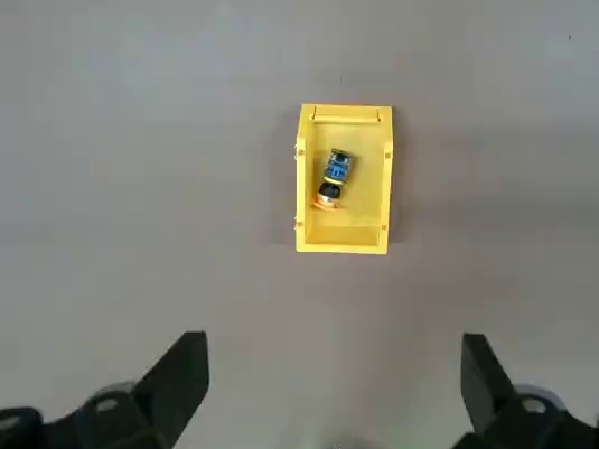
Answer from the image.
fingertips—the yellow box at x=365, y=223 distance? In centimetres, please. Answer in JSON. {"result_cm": 44.8}
